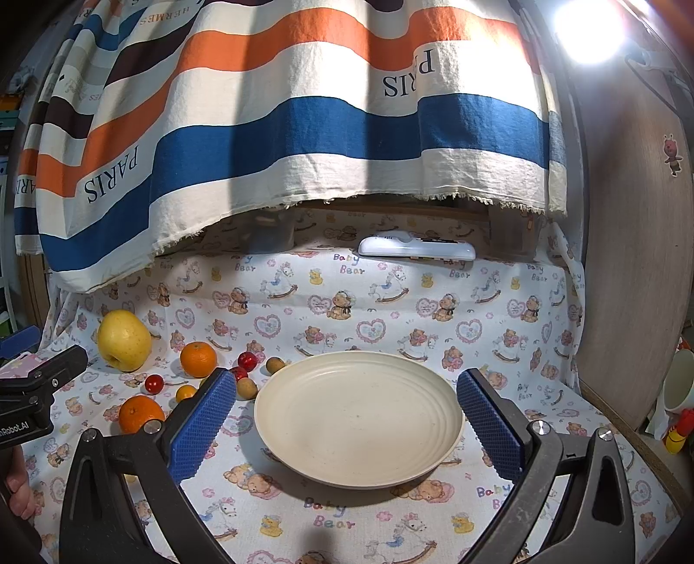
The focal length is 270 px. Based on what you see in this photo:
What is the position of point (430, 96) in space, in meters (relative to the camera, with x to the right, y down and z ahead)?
(0.089, -0.211, 0.220)

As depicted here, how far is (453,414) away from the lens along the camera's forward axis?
0.730 feet

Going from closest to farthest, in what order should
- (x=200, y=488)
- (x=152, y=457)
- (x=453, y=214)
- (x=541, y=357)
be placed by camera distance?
(x=152, y=457), (x=200, y=488), (x=541, y=357), (x=453, y=214)

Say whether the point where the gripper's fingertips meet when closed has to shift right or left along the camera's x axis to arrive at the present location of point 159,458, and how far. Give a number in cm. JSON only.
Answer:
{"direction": "left", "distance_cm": 5.0}

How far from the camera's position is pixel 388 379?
0.978 feet

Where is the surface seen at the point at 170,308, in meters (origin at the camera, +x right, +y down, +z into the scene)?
(-0.261, 0.024, 0.332)

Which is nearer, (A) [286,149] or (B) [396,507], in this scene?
(B) [396,507]

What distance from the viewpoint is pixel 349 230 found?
40.8 cm

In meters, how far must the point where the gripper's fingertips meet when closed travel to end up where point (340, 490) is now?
0.118

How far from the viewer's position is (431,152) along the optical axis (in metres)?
0.242

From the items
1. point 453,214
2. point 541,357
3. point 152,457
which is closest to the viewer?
point 152,457

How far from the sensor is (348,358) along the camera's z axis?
1.057ft

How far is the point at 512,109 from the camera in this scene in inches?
7.54

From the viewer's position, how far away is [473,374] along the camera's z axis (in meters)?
0.090

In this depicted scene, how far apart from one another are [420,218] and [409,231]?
1.32 inches

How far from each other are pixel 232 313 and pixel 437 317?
26.8cm

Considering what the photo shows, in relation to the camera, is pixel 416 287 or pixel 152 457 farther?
pixel 416 287

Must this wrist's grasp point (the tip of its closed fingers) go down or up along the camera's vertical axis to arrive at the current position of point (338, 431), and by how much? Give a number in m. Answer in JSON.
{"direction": "down", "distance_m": 0.090}

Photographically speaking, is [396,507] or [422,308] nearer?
[396,507]

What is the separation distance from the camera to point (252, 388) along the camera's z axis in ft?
0.858

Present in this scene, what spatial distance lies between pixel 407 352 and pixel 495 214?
232 mm

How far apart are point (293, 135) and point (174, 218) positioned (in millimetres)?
139

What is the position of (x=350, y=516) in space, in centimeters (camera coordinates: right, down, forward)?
(0.2, 15.6, 13.8)

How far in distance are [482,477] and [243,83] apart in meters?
0.468

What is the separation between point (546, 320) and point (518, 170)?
216 millimetres

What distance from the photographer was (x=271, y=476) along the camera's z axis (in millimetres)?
170

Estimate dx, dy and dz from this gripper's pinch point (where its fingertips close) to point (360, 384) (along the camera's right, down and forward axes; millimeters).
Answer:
(14, 67, 160)
